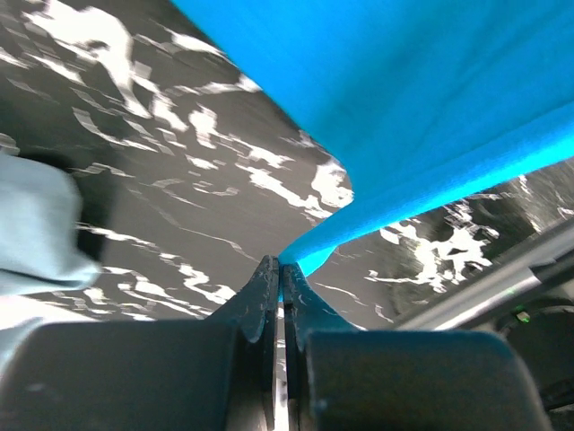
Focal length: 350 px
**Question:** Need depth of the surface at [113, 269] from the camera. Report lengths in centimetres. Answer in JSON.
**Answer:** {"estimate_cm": 26.7}

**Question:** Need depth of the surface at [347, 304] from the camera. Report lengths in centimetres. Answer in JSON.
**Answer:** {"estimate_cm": 9.1}

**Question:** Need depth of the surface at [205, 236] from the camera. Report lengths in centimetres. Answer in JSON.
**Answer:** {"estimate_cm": 24.3}

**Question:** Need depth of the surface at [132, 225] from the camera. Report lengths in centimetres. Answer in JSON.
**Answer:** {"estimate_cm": 23.6}

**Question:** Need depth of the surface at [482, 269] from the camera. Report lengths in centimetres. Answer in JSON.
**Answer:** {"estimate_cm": 26.8}

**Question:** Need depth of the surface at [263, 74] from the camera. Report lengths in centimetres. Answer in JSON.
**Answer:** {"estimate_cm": 16.9}

